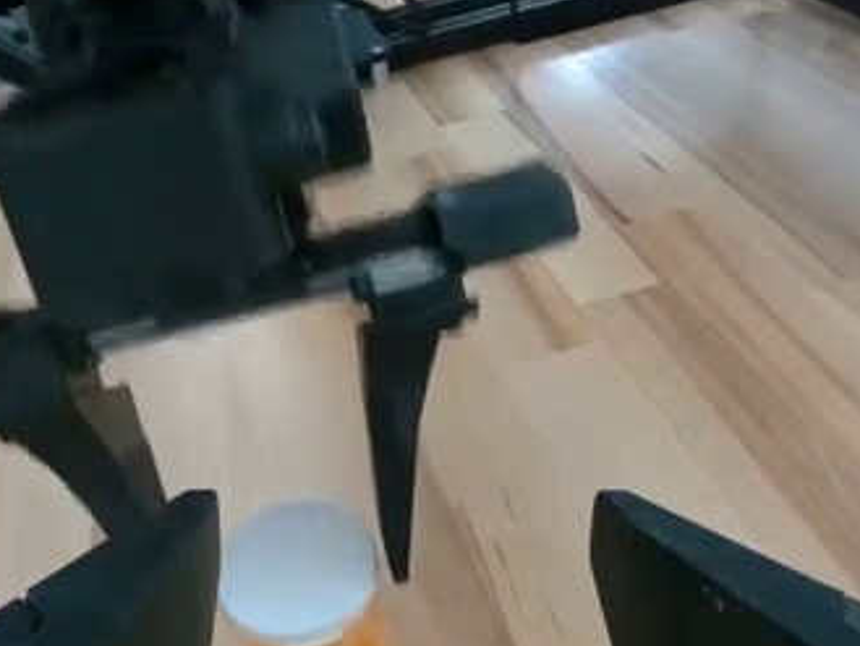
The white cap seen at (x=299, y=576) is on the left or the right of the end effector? left
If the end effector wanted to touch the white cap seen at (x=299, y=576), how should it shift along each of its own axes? left 22 mm, down 75 mm, forward 99 mm
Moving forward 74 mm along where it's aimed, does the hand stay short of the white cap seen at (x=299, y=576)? yes
